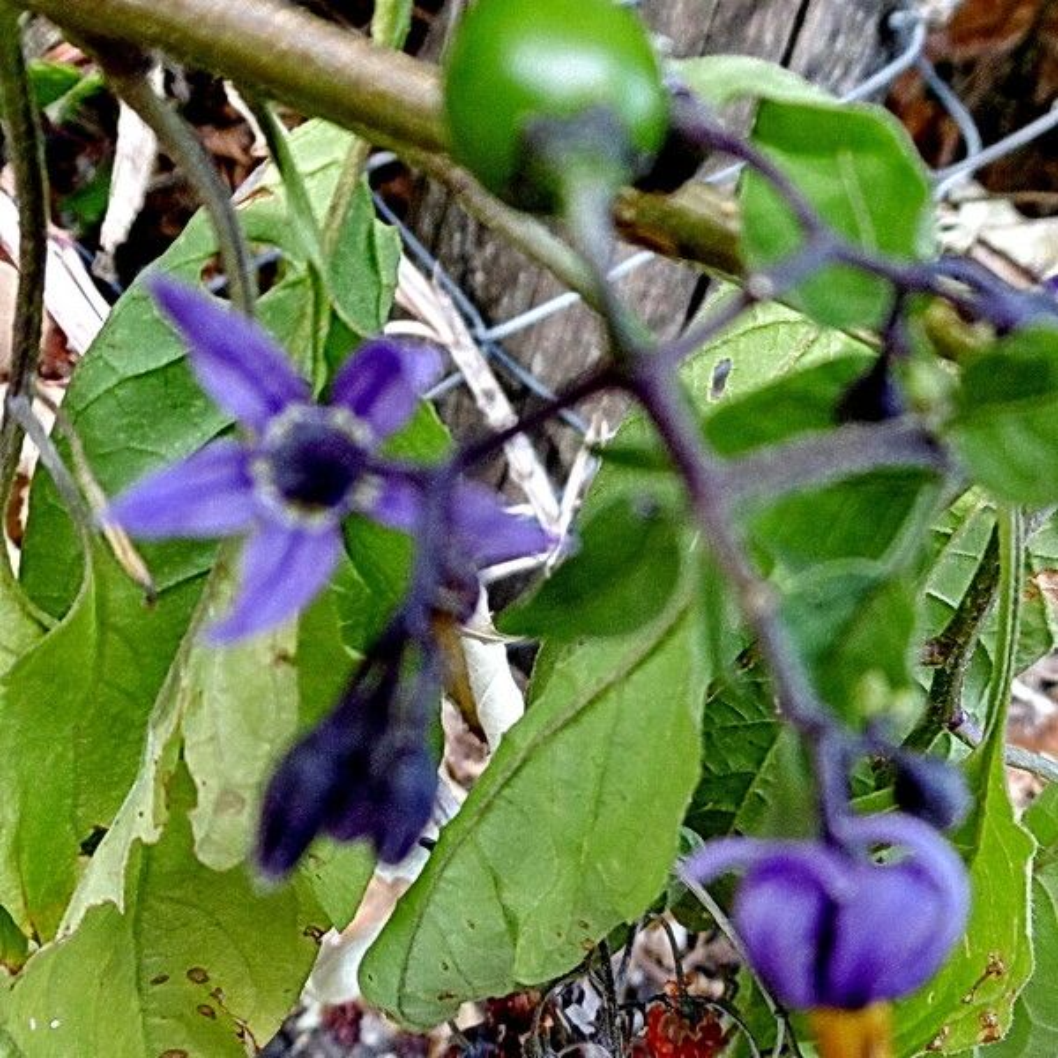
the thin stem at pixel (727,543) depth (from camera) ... 3 inches
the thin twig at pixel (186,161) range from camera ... 5 inches
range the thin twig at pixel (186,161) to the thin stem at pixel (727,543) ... 2 inches
